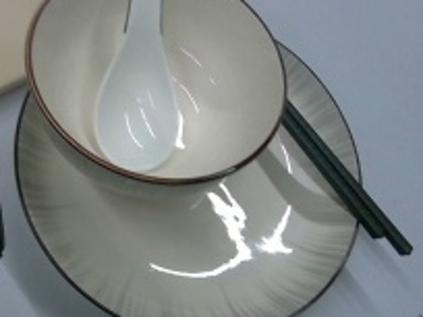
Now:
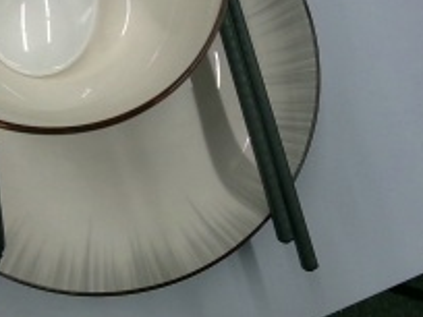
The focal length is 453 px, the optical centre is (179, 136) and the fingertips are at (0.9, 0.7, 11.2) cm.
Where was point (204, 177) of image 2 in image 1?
[291, 220]
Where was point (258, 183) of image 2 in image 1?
[334, 207]
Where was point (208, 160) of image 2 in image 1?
[290, 208]
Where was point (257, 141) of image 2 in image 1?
[326, 170]
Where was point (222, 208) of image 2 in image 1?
[314, 235]
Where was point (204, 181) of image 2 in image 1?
[292, 222]
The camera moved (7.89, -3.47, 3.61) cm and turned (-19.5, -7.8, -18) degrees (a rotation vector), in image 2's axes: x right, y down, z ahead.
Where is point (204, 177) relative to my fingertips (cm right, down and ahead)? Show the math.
Same point in image 1: (291, 220)
Lens distortion: small
Corrected for the turn = (291, 220) rotated by (19.5, 7.8, 18) degrees = (348, 108)
Shift in x = 348 - 204 = 144 px
Pixels from centre = 348 - 179 = 169 px
Depth = (focal length * move right - pixels from centre * move ahead) / shift = (453 * 7.89 - 169 * 3.61) / 144 = (3574.17 - 610.09) / 144 = 2964.08 / 144 = 20.6 cm
Right of the camera = (x - centre x) * depth / focal length = (204 - 179) * 20.6 / 453 = 1.1 cm
Down from the camera = (y - centre y) * depth / focal length = (177 - 136) * 20.6 / 453 = 1.9 cm
From the fingertips = (right, down, depth) - fingertips = (1.1, 1.9, 20.6) - (0.9, 0.7, 11.2) = (0.2, 1.2, 9.4) cm
If I closed now, would that point be between the fingertips? no
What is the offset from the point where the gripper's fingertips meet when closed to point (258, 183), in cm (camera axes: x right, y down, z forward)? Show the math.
Same point in image 1: (334, 207)
Lens distortion: small
Corrected for the turn = (334, 207) rotated by (19.5, 7.8, 18) degrees = (397, 110)
Shift in x = 397 - 258 = 139 px
Pixels from centre = 397 - 179 = 218 px
Depth = (focal length * move right - pixels from centre * move ahead) / shift = (453 * 7.89 - 218 * 3.61) / 139 = (3574.17 - 786.98) / 139 = 2787.19 / 139 = 20.1 cm
Right of the camera = (x - centre x) * depth / focal length = (258 - 179) * 20.1 / 453 = 3.5 cm
Down from the camera = (y - centre y) * depth / focal length = (183 - 136) * 20.1 / 453 = 2.1 cm
From the fingertips = (right, down, depth) - fingertips = (3.5, 2.1, 20.1) - (0.9, 0.7, 11.2) = (2.6, 1.4, 8.9) cm
If I closed now, would that point be between the fingertips? no
